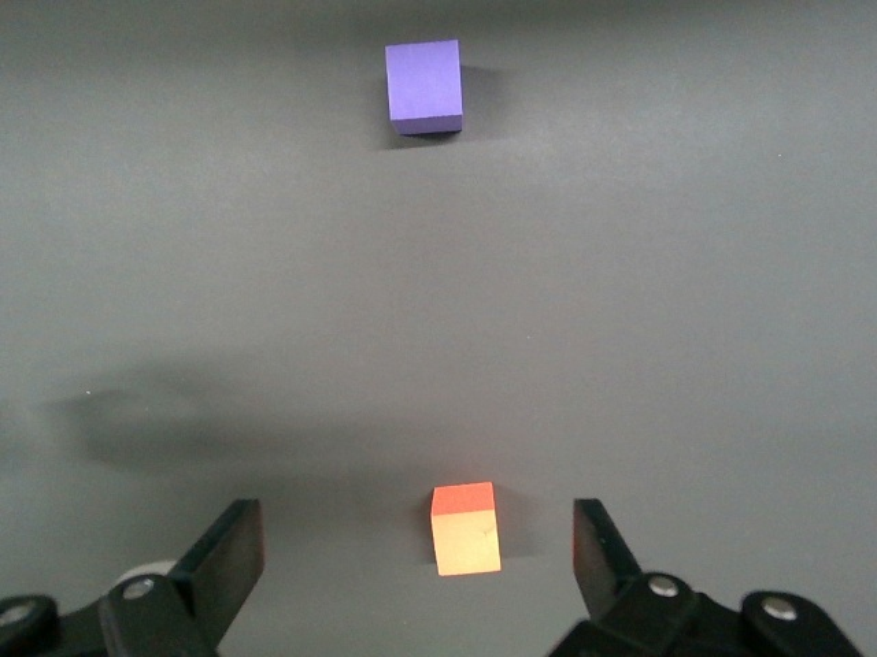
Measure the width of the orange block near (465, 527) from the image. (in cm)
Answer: 6.3 cm
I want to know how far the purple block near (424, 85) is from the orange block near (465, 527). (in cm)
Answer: Roughly 39.9 cm.
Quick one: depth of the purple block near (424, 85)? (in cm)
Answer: Roughly 44.0 cm from the viewpoint.
